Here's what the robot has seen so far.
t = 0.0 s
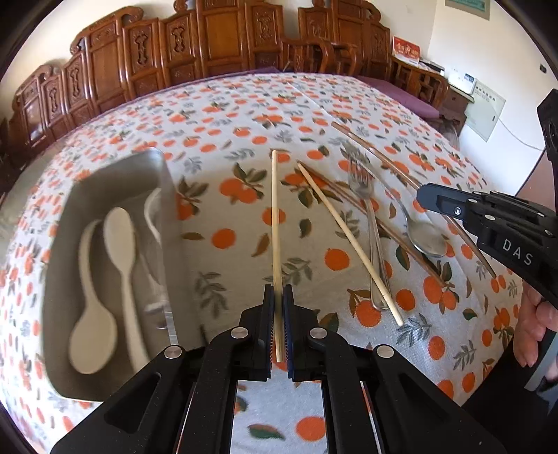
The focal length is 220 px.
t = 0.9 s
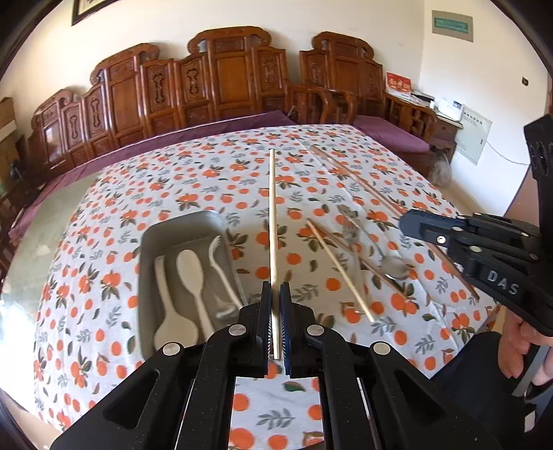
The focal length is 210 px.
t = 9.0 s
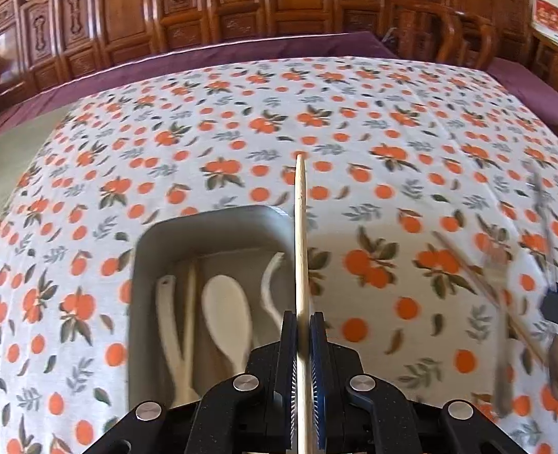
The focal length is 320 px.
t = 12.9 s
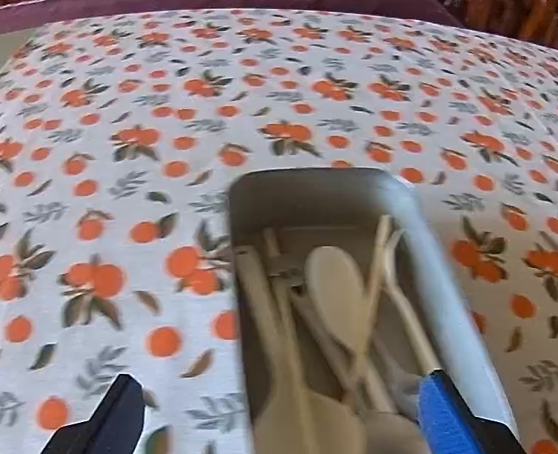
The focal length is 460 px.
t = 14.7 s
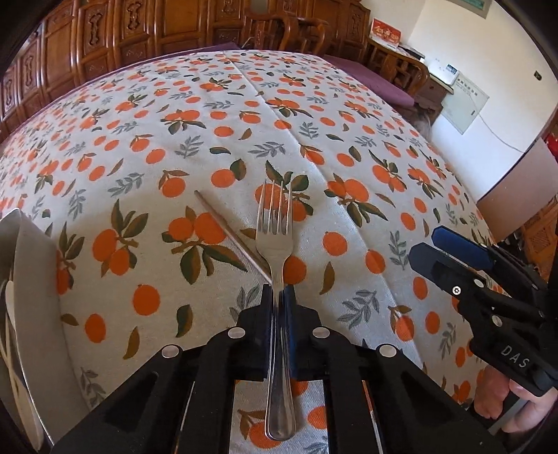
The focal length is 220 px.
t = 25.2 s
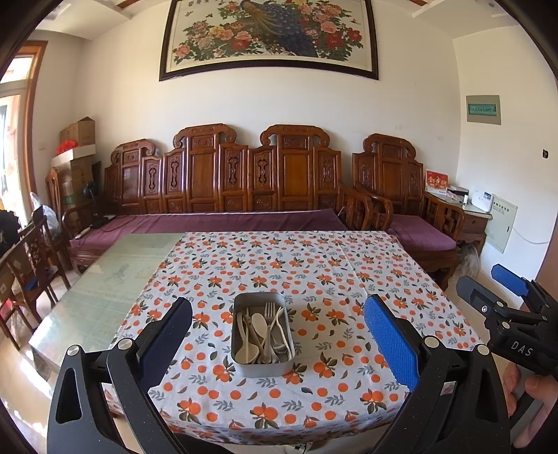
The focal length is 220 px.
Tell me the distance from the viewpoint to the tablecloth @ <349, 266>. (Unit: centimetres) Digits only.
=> 73.0
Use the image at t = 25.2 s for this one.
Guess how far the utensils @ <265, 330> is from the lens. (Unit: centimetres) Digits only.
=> 46.4
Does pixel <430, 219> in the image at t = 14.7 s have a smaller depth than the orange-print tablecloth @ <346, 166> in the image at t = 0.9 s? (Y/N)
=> Y.
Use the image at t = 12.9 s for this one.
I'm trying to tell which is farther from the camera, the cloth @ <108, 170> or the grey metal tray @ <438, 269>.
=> cloth
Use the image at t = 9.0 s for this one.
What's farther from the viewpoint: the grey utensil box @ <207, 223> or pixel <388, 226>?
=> pixel <388, 226>
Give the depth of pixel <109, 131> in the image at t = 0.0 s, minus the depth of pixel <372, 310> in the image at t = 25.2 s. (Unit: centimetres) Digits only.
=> 22.9
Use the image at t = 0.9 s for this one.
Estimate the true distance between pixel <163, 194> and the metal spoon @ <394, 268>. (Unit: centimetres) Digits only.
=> 47.1
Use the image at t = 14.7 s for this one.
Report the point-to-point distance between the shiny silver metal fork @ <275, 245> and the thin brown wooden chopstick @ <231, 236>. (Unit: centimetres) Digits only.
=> 3.2
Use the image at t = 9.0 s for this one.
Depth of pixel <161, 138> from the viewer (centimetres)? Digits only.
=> 42.1
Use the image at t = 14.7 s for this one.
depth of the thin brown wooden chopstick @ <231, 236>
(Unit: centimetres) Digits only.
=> 14.9
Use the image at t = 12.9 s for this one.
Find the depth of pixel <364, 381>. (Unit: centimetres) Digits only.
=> 24.4
